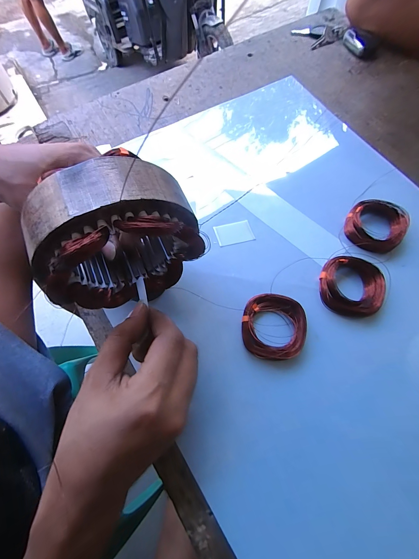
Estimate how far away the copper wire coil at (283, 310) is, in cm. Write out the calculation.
Edges: (274, 294), (274, 361)
True span ~ 6.6 cm
Apparent span = 361 - 294 = 67 px
Focal length ~ 250 px
Depth = focal length * true span / apparent span = 250 * 6.6 / 67 = 24.6 cm
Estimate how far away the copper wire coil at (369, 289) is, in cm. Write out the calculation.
Edges: (319, 286), (385, 286)
True span ~ 7.0 cm
Apparent span = 385 - 319 = 66 px
Depth = focal length * true span / apparent span = 250 * 7.0 / 66 = 26.5 cm
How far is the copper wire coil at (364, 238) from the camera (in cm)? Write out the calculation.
Edges: (343, 226), (409, 226)
True span ~ 7.5 cm
Apparent span = 409 - 343 = 66 px
Depth = focal length * true span / apparent span = 250 * 7.5 / 66 = 28.4 cm
